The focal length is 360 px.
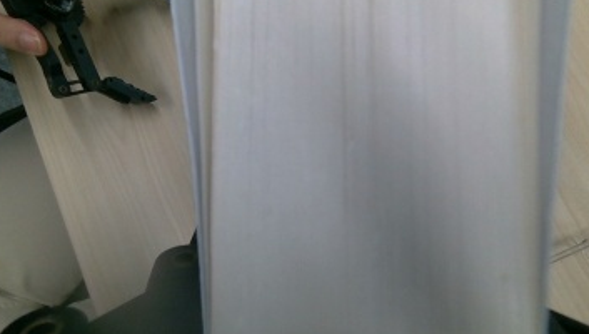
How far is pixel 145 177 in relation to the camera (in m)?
0.29

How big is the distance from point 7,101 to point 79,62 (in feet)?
3.35

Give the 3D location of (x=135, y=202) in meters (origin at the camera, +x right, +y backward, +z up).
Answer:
(-0.131, -0.291, -0.030)

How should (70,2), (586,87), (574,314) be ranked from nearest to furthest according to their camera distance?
1. (70,2)
2. (574,314)
3. (586,87)

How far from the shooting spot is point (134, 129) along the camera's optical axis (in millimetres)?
304

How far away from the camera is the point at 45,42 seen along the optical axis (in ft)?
0.76

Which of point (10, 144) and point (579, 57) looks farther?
point (10, 144)

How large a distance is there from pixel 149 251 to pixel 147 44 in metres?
0.18

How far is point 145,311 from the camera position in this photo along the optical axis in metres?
0.06

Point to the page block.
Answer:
(372, 179)

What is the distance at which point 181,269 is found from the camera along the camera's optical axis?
74mm

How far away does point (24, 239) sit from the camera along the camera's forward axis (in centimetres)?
35.8

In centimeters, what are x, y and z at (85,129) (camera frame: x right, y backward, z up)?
(-18.0, -30.3, 3.2)

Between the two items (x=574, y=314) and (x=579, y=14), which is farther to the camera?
(x=579, y=14)

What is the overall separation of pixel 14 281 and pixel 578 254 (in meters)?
0.51

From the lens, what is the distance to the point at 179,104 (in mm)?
308

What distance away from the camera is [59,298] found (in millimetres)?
400

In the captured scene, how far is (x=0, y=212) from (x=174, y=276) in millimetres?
396
